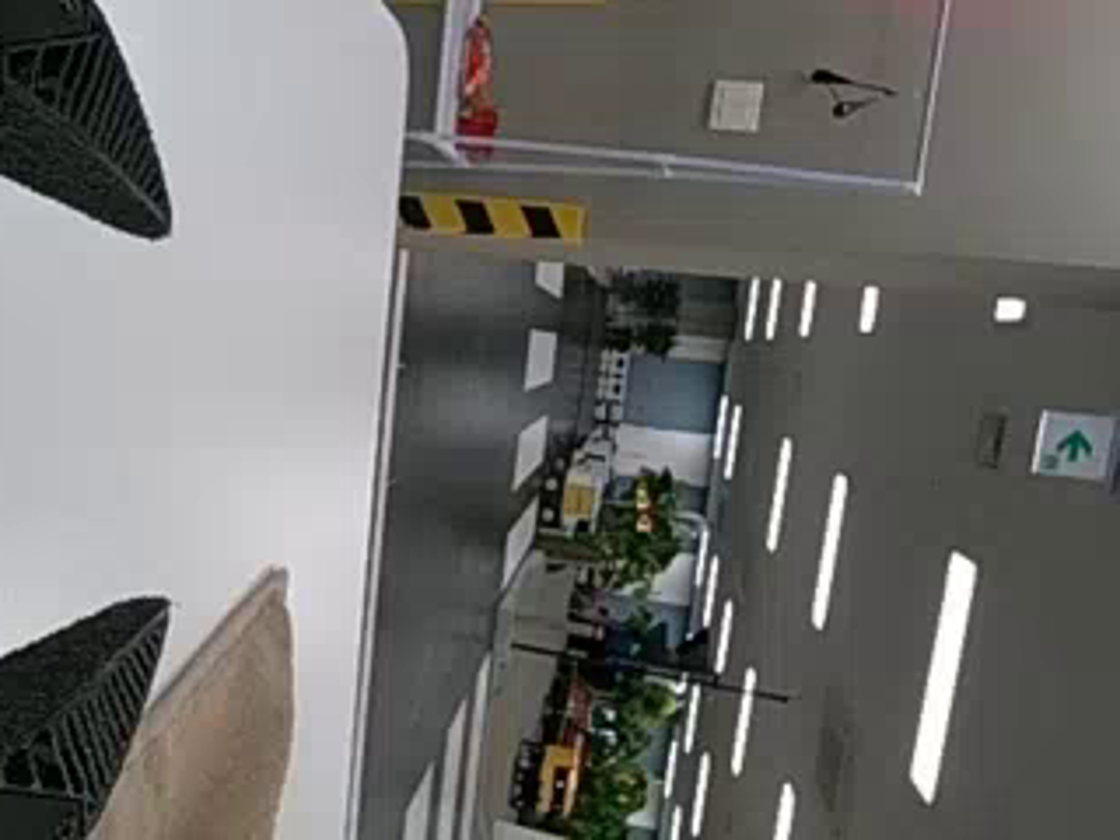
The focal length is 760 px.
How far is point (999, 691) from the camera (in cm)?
329.6
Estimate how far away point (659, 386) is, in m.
14.128
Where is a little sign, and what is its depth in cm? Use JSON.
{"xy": [1076, 449], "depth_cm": 265.5}
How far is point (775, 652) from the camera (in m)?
7.745
